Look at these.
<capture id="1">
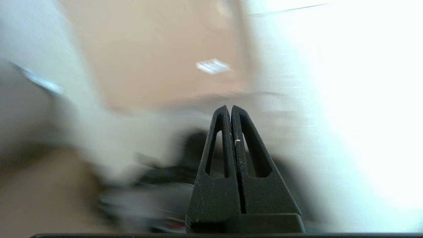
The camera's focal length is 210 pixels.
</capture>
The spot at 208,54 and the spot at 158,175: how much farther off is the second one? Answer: Around 3.2 inches.
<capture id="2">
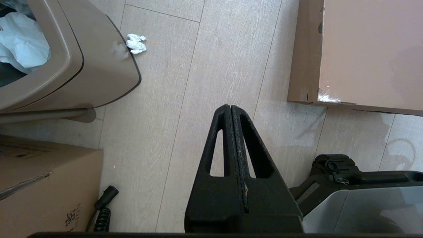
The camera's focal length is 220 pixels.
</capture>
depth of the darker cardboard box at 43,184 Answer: Around 16.9 inches.
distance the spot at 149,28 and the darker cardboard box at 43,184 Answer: Around 18.3 inches.
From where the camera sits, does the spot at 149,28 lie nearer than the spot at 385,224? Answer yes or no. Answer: No.
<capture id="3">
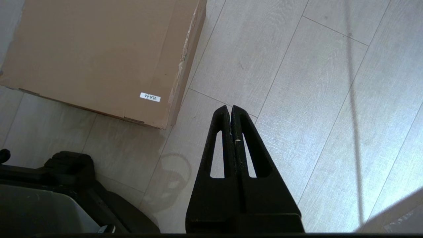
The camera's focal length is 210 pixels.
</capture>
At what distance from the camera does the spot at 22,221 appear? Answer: Around 14.2 inches.
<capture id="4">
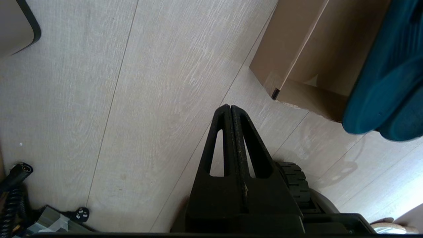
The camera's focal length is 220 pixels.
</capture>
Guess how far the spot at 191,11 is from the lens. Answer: Around 13.3 inches.
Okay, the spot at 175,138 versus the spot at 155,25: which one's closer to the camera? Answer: The spot at 155,25.
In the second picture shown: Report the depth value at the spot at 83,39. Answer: Around 13.3 inches.
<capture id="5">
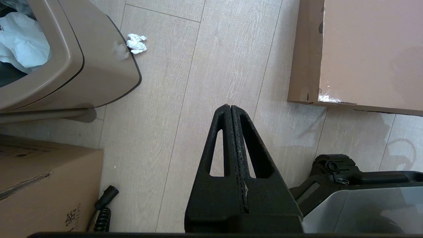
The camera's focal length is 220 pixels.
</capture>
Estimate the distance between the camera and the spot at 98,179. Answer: Around 26.0 inches.
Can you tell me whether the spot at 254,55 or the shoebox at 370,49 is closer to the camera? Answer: The shoebox at 370,49.
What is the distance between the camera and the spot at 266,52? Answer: Around 25.0 inches.
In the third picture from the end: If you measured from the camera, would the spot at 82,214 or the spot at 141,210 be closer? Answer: The spot at 82,214.
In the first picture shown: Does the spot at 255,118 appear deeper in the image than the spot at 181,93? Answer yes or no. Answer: Yes.
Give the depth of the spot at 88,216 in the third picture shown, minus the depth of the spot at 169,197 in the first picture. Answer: -3.4 inches.
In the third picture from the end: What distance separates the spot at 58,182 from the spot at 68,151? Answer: Around 8.6 inches.
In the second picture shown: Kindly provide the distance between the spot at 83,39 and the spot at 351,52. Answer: Around 20.9 inches.
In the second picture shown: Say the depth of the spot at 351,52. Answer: Around 18.5 inches.
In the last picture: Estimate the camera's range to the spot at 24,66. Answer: Around 14.5 inches.
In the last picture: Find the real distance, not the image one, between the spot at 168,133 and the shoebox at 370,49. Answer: Around 21.8 inches.
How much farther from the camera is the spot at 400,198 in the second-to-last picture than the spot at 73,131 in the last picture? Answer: 4.1 inches.
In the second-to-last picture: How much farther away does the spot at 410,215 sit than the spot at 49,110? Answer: Around 16.0 inches.
